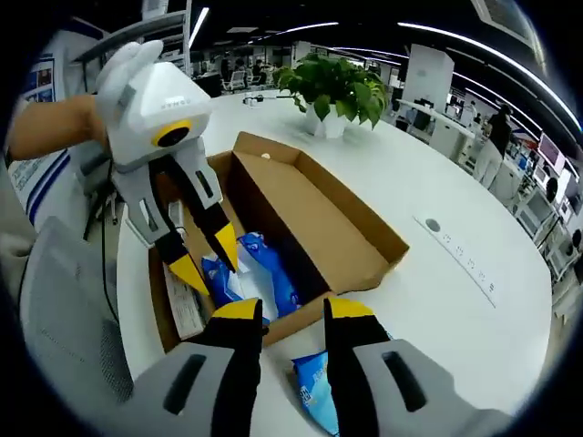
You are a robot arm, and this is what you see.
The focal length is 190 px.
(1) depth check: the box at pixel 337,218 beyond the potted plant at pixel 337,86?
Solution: No
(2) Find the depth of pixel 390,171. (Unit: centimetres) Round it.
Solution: 48 cm
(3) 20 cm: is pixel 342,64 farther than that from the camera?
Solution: Yes
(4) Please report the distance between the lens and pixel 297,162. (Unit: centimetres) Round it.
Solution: 41 cm
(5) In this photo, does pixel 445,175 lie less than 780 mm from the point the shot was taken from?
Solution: Yes
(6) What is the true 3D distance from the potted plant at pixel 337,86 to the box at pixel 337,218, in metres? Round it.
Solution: 0.41 m
